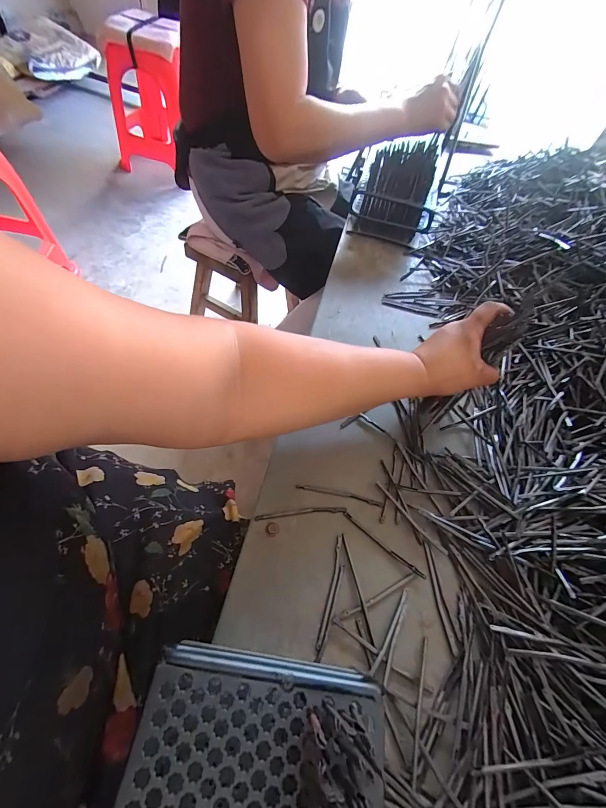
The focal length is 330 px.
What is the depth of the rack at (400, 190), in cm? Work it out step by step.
Endpoints: (403, 141), (402, 244)
Physical size ≈ 20.4 cm
Size in pixels = √((403 − 402)² + (244 − 141)²) = 103 px
Depth = focal length × physical size / size in pixels = 330 × 20.4 / 103 = 65.4 cm
